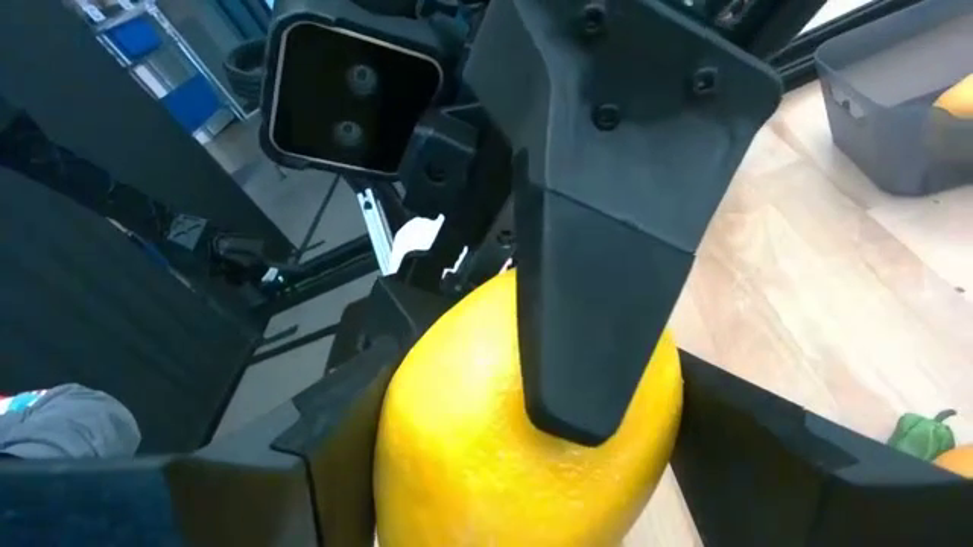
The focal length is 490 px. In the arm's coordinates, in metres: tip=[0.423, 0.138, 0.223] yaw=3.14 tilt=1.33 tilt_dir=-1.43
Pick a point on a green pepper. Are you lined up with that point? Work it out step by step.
Green pepper: pixel (923, 439)
Going straight down, the gripper lands: below the image
Error right in the image ~ 0.109 m
Error up in the image ~ 0.064 m
Image right, in the arm's axes = (cos(yaw), sin(yaw)) = (cos(3.14), sin(3.14)) = (-1.000, 0.002)
Image up, in the arm's axes = (-sin(yaw), cos(yaw)) = (-0.002, -1.000)
Move = error right * image right + error up * image up = 0.109 * (-1.000, 0.002) + 0.064 * (-0.002, -1.000) = (-0.109, -0.064) m
Goal = tip + move = (0.423, 0.138) + (-0.109, -0.064) = (0.314, 0.074) m
Distance to move = sqrt((-0.109)**2 + (-0.064)**2) = 0.126 m
Lined up (within 0.02 m)? 0.126 >= 0.02, so no
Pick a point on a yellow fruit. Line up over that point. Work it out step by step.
Yellow fruit: pixel (484, 483)
Going straight down, the gripper lands: below the image
Error right in the image ~ -0.004 m
Error up in the image ~ -0.037 m, ignoring height (the point only appears above the landing spot because of the viewpoint)
Image right, in the arm's axes = (cos(yaw), sin(yaw)) = (cos(3.14), sin(3.14)) = (-1.000, 0.002)
Image up, in the arm's axes = (-sin(yaw), cos(yaw)) = (-0.002, -1.000)
Move = error right * image right + error up * image up = -0.004 * (-1.000, 0.002) + (-0.037) * (-0.002, -1.000) = (0.004, 0.037) m
Goal = tip + move = (0.423, 0.138) + (0.004, 0.037) = (0.427, 0.175) m
Distance to move = sqrt(0.004**2 + 0.037**2) = 0.037 m
Lined up already (within 0.02 m)? 0.037 >= 0.02, so no
